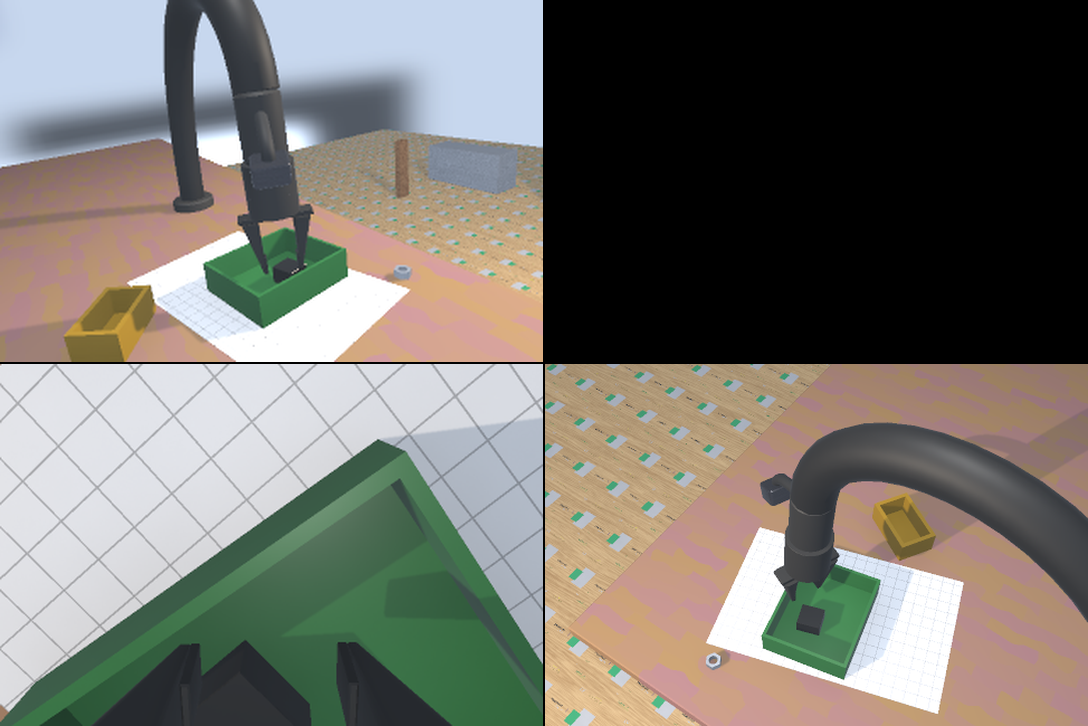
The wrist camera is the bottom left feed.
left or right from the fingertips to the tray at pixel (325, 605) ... right
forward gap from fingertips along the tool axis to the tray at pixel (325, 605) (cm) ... 3.6
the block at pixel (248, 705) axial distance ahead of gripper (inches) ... 0.5
